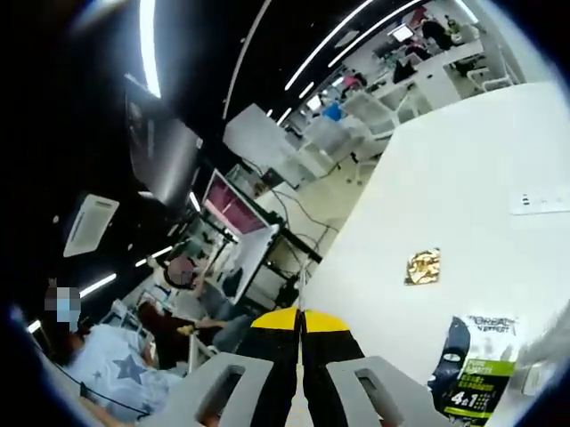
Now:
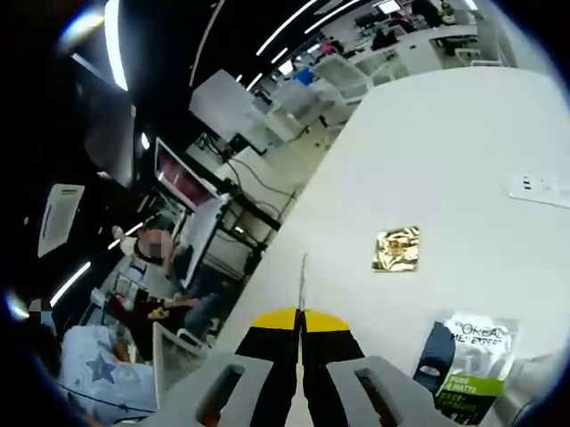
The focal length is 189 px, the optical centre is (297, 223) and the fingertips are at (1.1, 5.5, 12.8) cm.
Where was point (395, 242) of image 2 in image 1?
[422, 261]
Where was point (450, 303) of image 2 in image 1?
[466, 305]
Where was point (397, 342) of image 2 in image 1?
[424, 346]
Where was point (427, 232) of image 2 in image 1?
[445, 251]
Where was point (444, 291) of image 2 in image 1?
[461, 295]
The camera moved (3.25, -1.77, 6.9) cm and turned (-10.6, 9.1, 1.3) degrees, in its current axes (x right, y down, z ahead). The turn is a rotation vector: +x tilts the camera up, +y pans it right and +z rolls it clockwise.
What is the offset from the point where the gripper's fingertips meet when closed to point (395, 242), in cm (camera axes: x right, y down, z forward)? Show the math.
Match in image 1: (422, 261)
Lens distortion: too large to triangulate
Estimated depth ≈ 23.2 cm
Right of the camera ≈ 13.4 cm
Down from the camera ≈ 2.6 cm
Offset = (right, down, depth) - fingertips = (13.4, 2.6, 23.2) - (1.1, 5.5, 12.8) = (12.3, -2.9, 10.4) cm
Between the fingers? no
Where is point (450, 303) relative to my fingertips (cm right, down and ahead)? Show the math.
Match in image 1: (466, 305)
Lens distortion: too large to triangulate
Estimated depth ≈ 13.8 cm
Right of the camera ≈ 16.3 cm
Down from the camera ≈ 8.6 cm
Offset = (right, down, depth) - fingertips = (16.3, 8.6, 13.8) - (1.1, 5.5, 12.8) = (15.2, 3.1, 1.0) cm
Between the fingers? no
